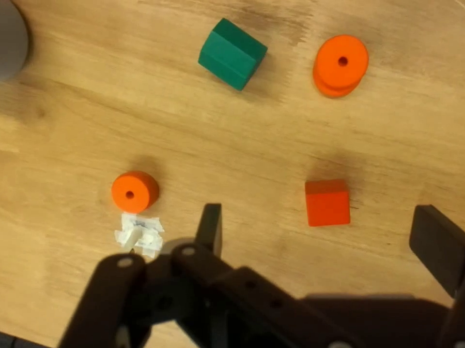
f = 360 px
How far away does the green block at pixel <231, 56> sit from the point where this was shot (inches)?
~9.8 inches.

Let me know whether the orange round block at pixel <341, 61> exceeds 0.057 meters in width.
No.

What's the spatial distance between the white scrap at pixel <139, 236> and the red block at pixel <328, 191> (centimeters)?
~18.1 centimeters.

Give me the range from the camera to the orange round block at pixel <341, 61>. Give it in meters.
~0.262 meters.

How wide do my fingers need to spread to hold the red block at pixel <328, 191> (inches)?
~1.3 inches.

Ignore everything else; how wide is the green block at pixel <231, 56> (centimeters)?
~4.0 centimeters.

